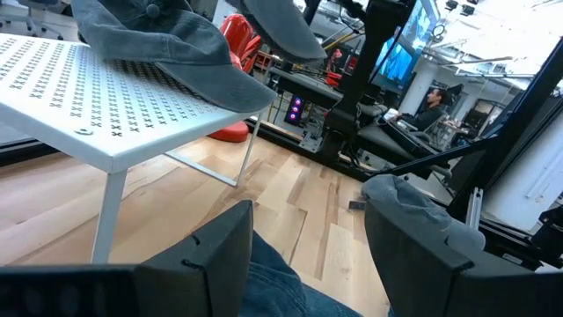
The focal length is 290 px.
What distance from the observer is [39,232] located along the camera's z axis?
0.296m

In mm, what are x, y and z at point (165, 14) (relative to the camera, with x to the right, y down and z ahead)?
(-139, -173, 332)

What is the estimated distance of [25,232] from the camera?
29.1 centimetres

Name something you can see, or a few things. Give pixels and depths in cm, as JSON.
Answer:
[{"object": "grey cap", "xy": [167, 44], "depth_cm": 32.4}]

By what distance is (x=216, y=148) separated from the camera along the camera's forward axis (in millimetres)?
658

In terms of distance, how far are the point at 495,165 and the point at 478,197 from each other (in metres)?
0.095

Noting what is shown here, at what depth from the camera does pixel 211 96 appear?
0.341 m

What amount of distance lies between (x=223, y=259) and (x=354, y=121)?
2.280 ft

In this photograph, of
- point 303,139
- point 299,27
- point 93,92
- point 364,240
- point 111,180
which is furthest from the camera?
point 303,139

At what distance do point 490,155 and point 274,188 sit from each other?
577mm

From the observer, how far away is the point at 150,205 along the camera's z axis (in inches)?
15.69

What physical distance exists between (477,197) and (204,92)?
0.764m

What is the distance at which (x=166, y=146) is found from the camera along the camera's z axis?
0.214 metres

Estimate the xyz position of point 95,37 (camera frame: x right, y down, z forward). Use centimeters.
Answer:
(-21.1, -13.9, 31.6)

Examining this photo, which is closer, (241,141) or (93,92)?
(93,92)

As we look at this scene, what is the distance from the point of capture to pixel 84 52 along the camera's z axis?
343 millimetres

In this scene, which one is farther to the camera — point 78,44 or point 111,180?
point 78,44

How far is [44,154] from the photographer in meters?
0.416
